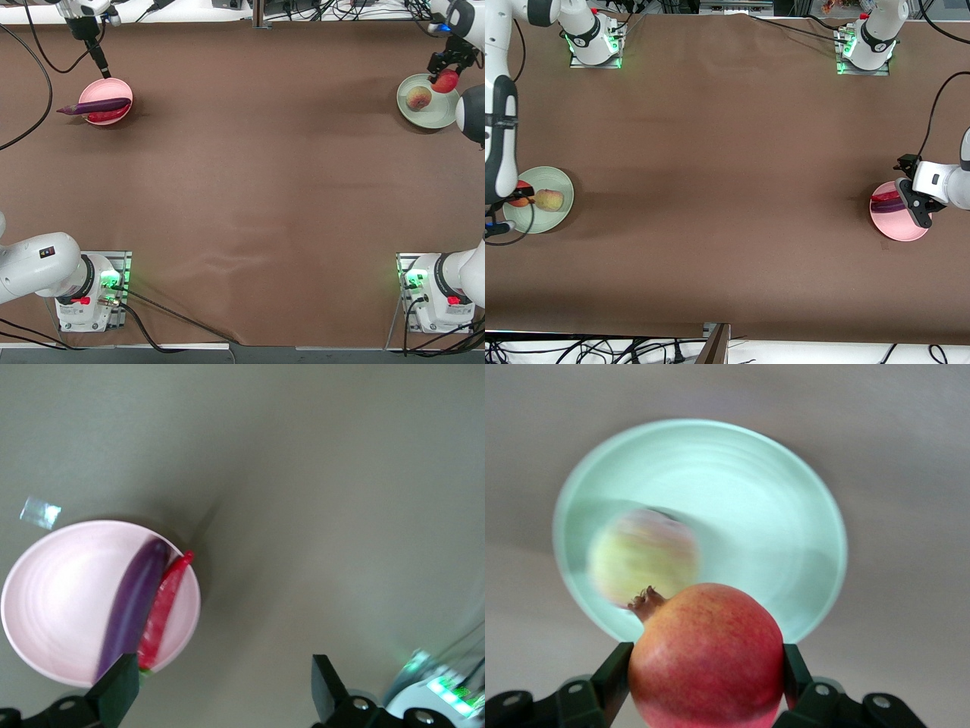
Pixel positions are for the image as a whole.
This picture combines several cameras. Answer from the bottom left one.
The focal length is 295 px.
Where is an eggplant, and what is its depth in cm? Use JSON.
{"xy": [132, 600], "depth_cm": 31.3}
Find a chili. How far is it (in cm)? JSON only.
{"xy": [164, 606], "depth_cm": 34.7}
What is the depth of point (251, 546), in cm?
38.8
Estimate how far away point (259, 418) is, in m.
0.349
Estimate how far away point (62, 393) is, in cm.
28.3
